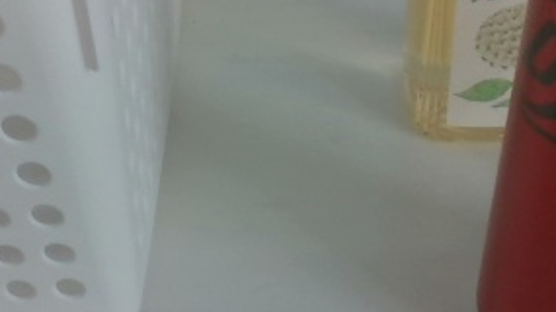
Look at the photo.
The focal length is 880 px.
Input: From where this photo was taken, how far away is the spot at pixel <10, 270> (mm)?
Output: 259 millimeters
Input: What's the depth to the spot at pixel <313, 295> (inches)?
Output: 10.9 inches
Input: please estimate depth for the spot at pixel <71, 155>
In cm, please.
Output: 22.7 centimeters
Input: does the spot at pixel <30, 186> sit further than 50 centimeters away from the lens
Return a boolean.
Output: false
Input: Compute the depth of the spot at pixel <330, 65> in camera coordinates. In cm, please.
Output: 37.8 centimeters
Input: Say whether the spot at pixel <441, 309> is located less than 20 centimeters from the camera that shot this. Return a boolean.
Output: false
